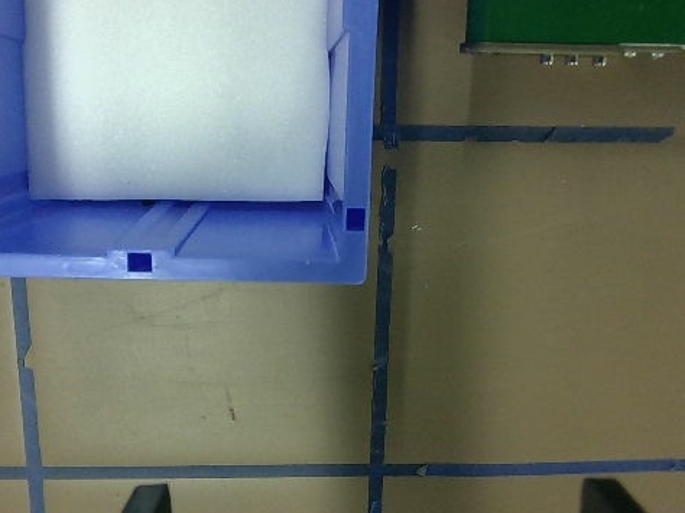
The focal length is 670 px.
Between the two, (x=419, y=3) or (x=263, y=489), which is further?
(x=263, y=489)

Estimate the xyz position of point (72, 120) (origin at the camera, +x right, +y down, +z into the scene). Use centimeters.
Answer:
(-15.3, -7.7, 37.6)

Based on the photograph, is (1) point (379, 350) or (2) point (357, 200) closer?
(2) point (357, 200)

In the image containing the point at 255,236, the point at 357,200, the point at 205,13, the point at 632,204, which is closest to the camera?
the point at 357,200

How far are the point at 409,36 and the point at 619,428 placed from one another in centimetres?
30.9

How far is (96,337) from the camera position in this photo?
444 mm

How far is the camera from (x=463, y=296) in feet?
1.484

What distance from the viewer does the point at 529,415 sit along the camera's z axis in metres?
0.476

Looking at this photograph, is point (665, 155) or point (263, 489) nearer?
point (665, 155)

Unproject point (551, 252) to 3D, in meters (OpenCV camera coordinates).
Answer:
(0.138, -0.003, 0.449)

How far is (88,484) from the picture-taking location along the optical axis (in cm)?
46.9

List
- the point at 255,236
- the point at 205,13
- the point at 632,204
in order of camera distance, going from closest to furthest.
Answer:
the point at 255,236 < the point at 205,13 < the point at 632,204

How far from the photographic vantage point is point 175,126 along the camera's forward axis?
381 mm

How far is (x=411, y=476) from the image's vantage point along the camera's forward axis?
1.581 feet

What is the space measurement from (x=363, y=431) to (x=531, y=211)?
0.189m

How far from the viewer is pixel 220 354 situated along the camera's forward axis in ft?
1.482

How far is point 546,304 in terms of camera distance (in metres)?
0.457

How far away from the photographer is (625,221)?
0.447 meters

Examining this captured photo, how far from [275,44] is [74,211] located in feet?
0.484

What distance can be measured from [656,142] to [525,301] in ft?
0.431

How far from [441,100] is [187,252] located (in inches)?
7.91

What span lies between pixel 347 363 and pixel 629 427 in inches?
8.17

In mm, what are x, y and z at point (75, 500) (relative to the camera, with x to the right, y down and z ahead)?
(-190, 174, 471)
